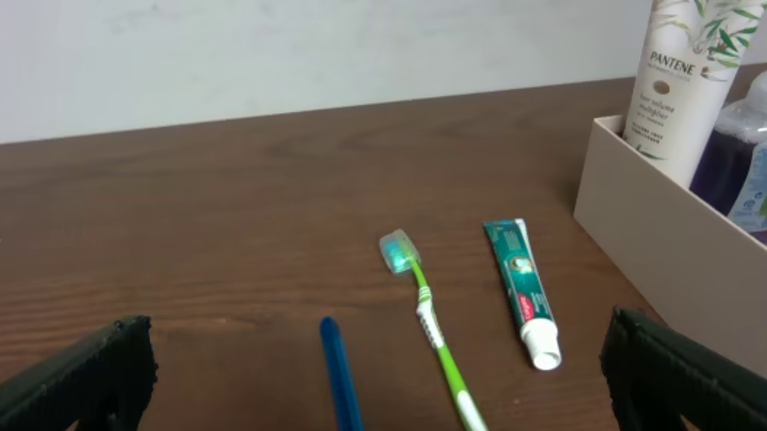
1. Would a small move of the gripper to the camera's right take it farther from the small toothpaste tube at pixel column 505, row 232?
no
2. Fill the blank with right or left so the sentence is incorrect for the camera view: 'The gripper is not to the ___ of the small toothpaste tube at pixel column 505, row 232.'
left
